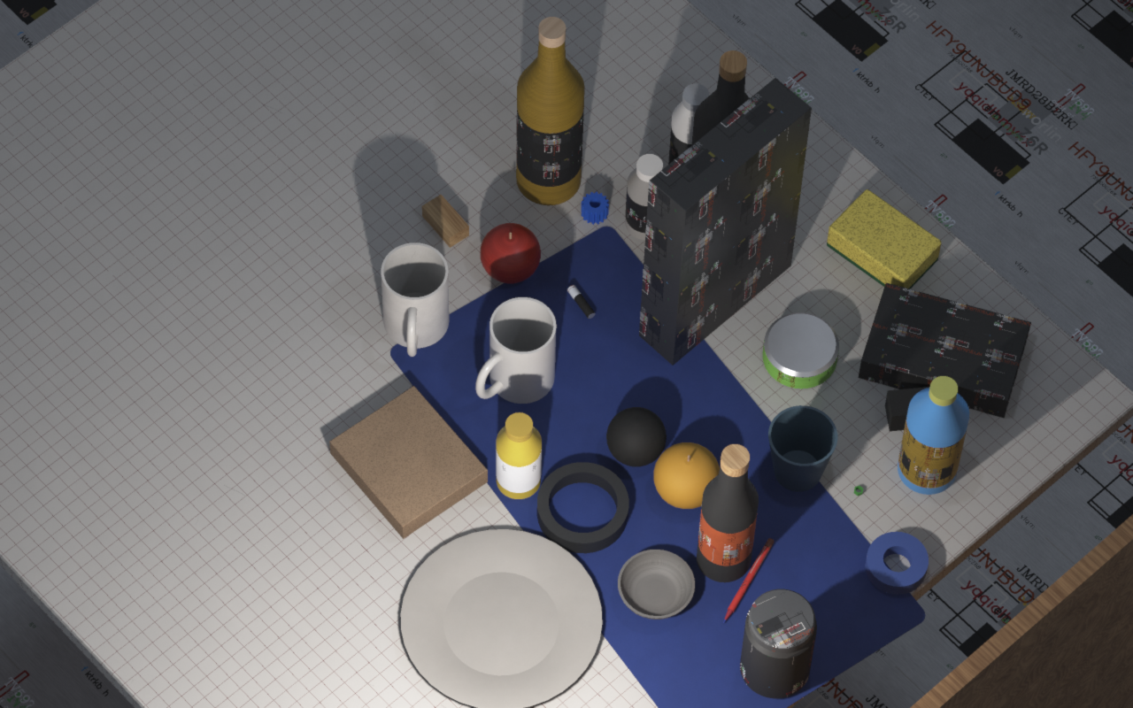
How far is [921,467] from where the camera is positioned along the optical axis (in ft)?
13.441

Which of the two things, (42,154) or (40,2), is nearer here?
(42,154)

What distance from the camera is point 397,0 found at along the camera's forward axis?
14.682ft

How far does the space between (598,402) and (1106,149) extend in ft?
3.952

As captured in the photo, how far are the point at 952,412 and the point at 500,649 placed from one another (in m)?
0.552

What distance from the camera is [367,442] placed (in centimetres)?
413.2

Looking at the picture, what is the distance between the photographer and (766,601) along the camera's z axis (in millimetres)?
3934

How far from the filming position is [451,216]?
4.294 meters

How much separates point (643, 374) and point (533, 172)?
27.1 cm

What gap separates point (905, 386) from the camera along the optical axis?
420.3 centimetres

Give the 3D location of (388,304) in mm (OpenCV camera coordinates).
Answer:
(-200, -55, 4175)

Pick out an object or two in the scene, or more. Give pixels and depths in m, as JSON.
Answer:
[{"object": "pen", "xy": [749, 578], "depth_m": 4.079}, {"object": "bottle", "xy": [550, 121], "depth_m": 4.180}]

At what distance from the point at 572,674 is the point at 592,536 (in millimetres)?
165

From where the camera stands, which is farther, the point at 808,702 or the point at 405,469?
the point at 808,702

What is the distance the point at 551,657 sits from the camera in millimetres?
4027

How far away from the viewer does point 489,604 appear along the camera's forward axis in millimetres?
4061

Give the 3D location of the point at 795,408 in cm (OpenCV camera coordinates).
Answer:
(25.2, 6.0, 410.5)

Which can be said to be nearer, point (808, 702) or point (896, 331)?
point (896, 331)
